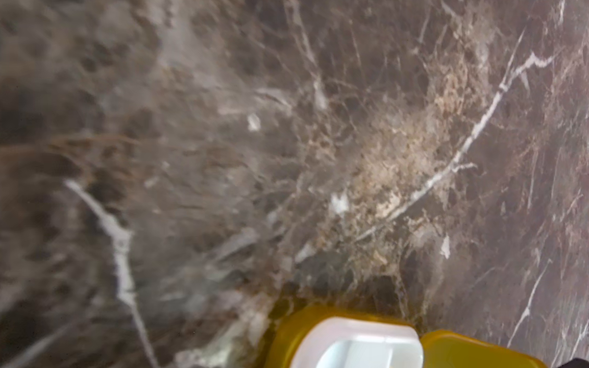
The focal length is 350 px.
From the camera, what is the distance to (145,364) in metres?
0.086

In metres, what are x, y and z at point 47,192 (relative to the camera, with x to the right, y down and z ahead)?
(-0.045, 0.002, 0.075)

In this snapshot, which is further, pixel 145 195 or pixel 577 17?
pixel 577 17

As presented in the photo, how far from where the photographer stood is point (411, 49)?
0.438 ft

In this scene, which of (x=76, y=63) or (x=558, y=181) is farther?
(x=558, y=181)

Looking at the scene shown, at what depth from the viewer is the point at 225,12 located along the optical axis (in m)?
0.091

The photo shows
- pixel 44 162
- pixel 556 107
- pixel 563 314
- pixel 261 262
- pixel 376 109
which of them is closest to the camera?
pixel 44 162

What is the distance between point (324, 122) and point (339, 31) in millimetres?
27

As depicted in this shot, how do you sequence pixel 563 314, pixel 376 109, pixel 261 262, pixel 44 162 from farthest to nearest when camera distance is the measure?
pixel 563 314
pixel 376 109
pixel 261 262
pixel 44 162

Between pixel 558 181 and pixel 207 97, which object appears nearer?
pixel 207 97

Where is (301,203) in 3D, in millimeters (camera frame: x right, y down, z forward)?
(3, 6, 108)

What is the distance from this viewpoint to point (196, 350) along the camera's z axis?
9.2 centimetres

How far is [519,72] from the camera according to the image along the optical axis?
0.645 feet

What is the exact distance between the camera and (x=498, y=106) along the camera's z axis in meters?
0.182

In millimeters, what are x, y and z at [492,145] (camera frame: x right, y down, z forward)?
(113, -21, 183)

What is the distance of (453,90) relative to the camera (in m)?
0.154

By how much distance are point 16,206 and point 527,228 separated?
0.269 m

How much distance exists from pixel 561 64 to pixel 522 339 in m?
0.203

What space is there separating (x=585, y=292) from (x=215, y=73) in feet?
1.616

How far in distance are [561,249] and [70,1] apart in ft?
1.218

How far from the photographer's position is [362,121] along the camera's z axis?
12.1 centimetres

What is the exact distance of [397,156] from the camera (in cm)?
13.4

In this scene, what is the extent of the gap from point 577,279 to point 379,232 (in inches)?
14.34
